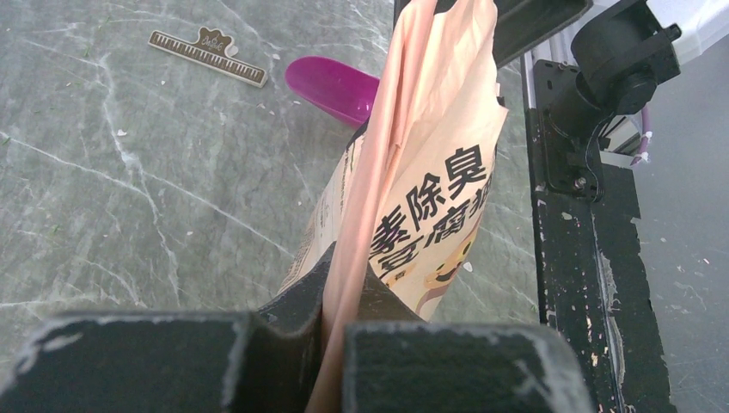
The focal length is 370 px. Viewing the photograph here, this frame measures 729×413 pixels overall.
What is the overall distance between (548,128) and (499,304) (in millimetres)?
227

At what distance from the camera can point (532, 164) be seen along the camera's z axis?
17.10 inches

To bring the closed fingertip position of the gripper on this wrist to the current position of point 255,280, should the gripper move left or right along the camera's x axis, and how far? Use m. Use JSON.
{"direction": "left", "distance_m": 0.094}

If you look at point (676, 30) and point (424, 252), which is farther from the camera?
point (676, 30)

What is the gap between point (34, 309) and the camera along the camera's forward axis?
31.1cm

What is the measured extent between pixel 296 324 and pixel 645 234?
0.468 meters

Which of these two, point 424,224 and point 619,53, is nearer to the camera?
point 424,224

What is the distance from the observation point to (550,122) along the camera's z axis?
1.468 ft

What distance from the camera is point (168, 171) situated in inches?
14.87

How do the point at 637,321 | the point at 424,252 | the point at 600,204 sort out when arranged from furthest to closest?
the point at 600,204
the point at 637,321
the point at 424,252

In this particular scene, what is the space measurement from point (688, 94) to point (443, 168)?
1.878 feet

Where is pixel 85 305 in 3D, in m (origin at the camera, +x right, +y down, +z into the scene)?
(-0.240, 0.084, 0.317)

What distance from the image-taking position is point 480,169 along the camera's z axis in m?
0.160

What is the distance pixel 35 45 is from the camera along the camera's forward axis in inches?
16.66

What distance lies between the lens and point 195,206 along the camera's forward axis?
0.366 metres

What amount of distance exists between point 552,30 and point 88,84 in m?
0.464

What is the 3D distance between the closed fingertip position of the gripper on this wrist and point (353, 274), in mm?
60

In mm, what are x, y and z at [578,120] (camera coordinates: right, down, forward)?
(242, -99, 415)

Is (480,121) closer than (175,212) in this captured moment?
Yes

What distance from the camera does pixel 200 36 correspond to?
43.8 cm

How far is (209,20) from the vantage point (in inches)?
18.54

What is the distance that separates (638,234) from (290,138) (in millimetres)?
399

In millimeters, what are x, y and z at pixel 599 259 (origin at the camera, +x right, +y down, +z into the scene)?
(250, 53, 389)

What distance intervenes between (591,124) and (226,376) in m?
0.477

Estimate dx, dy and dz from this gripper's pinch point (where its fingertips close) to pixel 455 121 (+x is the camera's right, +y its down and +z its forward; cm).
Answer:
(4.3, -5.3, 0.0)

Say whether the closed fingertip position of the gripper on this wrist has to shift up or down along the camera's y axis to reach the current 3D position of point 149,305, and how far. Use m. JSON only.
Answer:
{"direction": "down", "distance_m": 0.067}

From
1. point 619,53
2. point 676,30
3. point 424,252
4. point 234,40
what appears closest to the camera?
point 424,252
